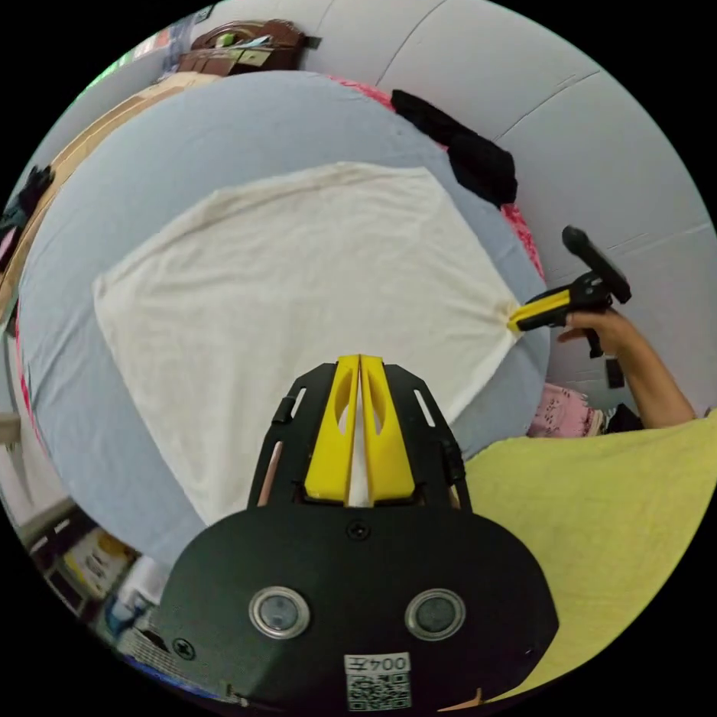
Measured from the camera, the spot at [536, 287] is 380 millimetres away.
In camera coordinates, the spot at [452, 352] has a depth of 243 millimetres.
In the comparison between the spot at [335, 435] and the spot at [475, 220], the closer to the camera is the spot at [335, 435].
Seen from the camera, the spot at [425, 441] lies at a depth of 74 millimetres.
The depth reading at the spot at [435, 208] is 276 millimetres.
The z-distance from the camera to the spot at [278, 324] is 182 millimetres.
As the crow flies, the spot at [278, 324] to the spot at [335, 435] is 136 millimetres.
